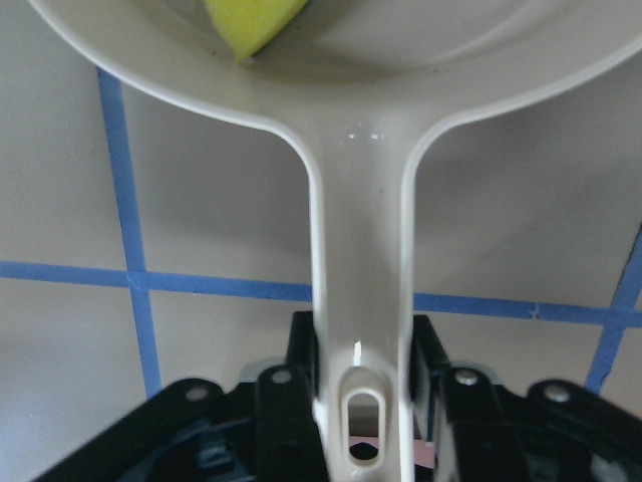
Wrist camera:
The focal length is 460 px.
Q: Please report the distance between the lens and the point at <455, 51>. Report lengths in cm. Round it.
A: 17 cm
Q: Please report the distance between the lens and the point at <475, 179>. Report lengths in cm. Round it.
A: 20 cm
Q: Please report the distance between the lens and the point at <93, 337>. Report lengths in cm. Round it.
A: 24 cm
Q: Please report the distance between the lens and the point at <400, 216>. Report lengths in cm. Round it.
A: 14 cm
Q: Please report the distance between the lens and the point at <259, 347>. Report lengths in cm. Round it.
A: 24 cm
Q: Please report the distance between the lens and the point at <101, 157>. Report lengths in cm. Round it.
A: 21 cm
